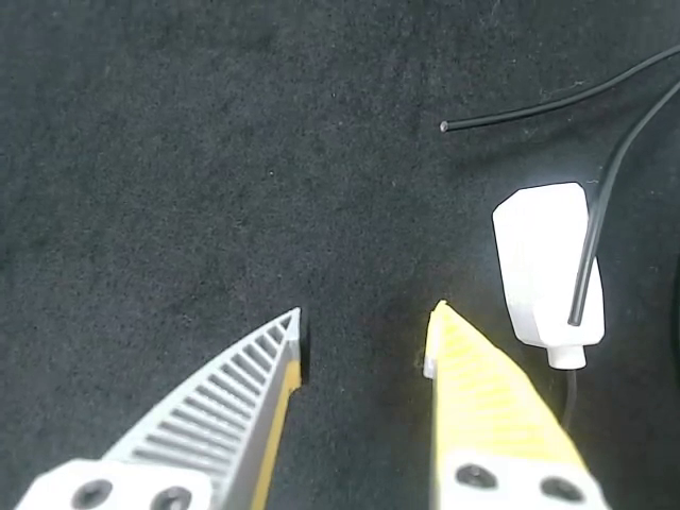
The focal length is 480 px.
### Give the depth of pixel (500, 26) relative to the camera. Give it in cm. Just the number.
18.5

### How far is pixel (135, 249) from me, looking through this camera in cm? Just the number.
17.5

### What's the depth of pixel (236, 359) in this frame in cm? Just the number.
10.6

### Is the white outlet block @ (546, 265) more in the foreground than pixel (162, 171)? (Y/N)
Y

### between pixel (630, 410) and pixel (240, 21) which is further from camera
pixel (240, 21)

